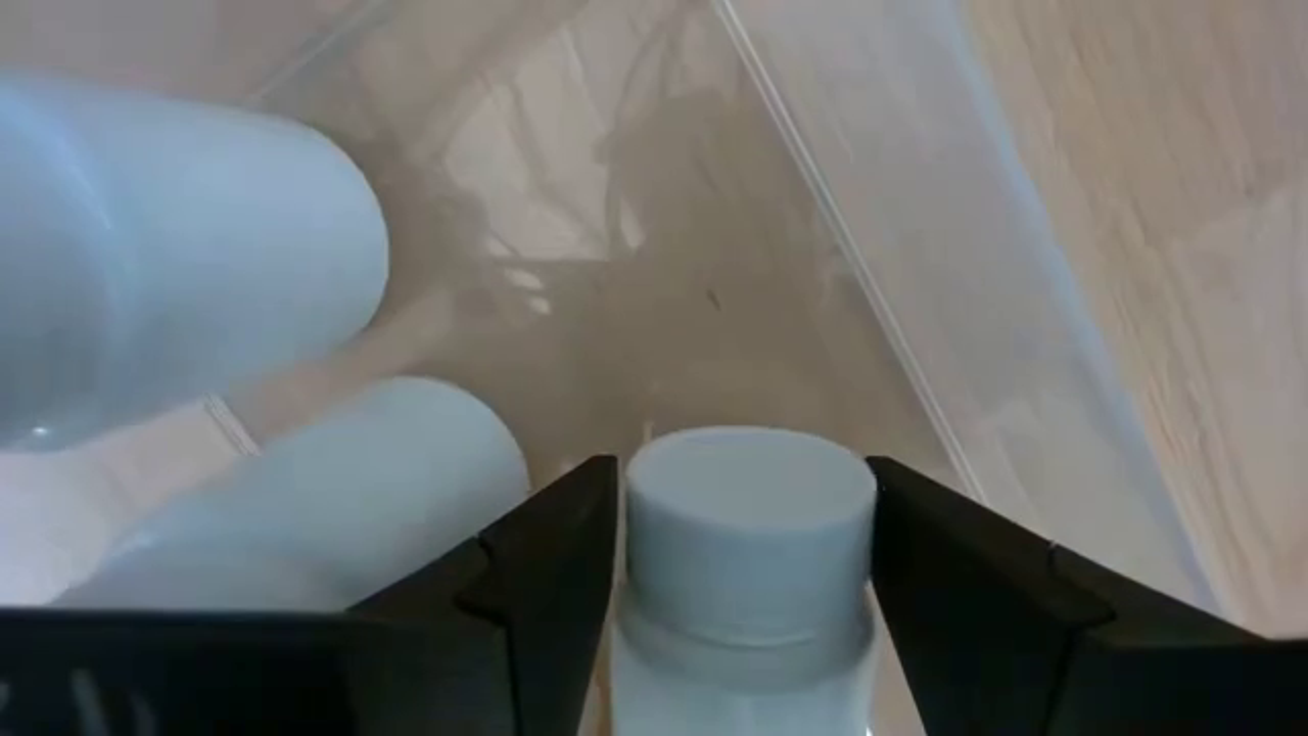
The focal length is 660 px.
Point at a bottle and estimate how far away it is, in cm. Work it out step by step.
Pixel: (742, 630)
Edges: (627, 580), (866, 585)
Span in pixels = sqrt((866 - 627)**2 + (585 - 580)**2) = 239 px
Real span ~ 3.3 cm
Distance from the camera = focal length * real span / span in pixels = 660 * 3.3 / 239 = 9.1 cm
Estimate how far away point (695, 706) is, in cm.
8.6
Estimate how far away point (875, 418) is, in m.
0.12
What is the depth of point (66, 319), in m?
0.06
